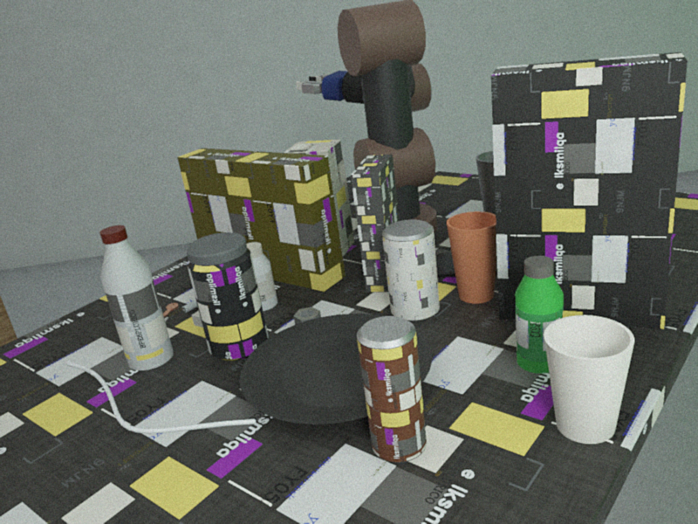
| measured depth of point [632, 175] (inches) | 26.8 |
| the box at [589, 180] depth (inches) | 27.5 |
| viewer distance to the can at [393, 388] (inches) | 21.9 |
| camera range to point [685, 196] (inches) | 43.7 |
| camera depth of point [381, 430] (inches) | 22.9 |
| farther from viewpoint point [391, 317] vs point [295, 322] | point [295, 322] |
